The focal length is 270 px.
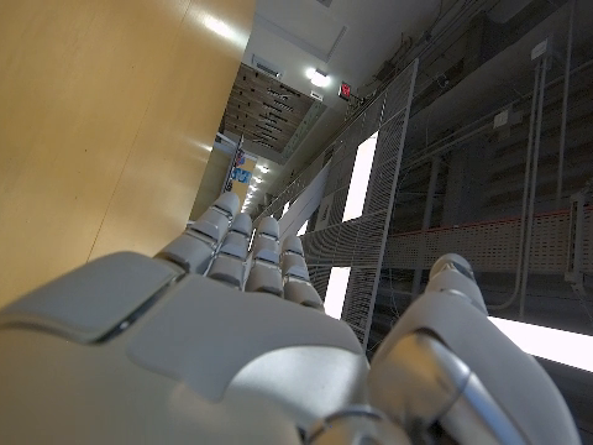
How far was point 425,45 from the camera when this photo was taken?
3.66 meters

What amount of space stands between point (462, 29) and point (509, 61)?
153.5cm

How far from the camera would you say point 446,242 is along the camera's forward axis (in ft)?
7.94

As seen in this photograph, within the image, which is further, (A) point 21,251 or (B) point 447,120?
(B) point 447,120

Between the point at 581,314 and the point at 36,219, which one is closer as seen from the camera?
the point at 36,219

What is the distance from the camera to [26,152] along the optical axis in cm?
23.6

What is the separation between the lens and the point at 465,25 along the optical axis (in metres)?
3.41

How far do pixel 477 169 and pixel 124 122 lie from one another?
11.252ft

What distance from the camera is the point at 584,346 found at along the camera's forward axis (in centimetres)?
115.3

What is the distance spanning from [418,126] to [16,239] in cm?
375.4

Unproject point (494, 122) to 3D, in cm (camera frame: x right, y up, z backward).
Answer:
(183.9, 85.0, -241.8)

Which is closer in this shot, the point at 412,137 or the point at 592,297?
the point at 592,297

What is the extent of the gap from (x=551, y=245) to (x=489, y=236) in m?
0.46

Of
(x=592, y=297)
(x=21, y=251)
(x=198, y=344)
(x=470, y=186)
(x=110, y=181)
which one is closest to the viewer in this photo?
(x=198, y=344)

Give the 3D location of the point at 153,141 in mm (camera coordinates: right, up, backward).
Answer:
(-268, 141, -547)

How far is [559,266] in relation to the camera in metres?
1.51

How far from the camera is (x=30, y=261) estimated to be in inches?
11.04

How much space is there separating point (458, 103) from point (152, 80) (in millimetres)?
3315

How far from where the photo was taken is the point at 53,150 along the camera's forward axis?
0.27 meters

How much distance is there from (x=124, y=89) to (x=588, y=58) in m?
3.28

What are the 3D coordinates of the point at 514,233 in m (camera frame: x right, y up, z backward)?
(1.571, -0.070, -1.851)

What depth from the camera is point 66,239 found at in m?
0.34

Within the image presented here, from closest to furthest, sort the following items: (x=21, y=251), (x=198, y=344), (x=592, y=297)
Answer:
(x=198, y=344), (x=21, y=251), (x=592, y=297)
